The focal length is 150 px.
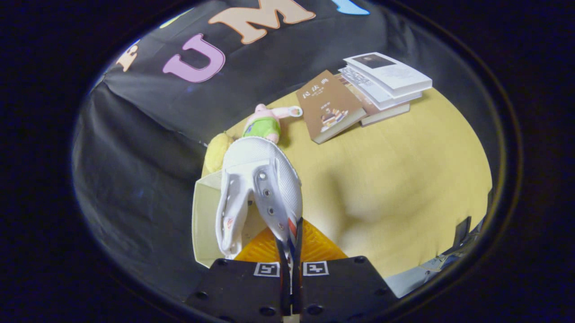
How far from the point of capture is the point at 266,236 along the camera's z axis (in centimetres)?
10.8

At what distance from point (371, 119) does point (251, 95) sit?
24.58 inches

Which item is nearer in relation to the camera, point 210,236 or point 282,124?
point 210,236

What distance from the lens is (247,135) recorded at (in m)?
0.436

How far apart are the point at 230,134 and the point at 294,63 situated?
0.538 meters

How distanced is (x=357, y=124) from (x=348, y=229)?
32.0cm

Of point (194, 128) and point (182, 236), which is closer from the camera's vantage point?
point (182, 236)

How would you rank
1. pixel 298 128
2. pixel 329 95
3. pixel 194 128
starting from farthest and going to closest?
pixel 194 128 → pixel 298 128 → pixel 329 95

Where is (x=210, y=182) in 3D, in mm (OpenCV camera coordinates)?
(-239, 53, 385)

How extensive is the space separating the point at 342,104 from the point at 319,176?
229mm

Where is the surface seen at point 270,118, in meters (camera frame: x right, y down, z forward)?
(-0.065, -0.172, 0.429)

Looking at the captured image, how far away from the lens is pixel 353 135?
1.216ft

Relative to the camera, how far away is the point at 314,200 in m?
0.364

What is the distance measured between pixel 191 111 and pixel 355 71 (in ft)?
2.846

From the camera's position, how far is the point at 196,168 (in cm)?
86.8

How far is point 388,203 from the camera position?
27.1 cm

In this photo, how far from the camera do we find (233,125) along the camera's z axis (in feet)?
2.781

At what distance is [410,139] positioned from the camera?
0.929 feet

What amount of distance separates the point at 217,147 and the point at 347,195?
49.6cm

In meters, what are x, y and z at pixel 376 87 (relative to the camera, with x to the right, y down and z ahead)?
(0.237, -0.255, 0.303)

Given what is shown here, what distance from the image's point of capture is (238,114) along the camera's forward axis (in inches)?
30.69

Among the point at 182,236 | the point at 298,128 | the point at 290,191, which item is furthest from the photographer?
the point at 182,236

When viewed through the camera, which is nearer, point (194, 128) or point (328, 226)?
point (328, 226)
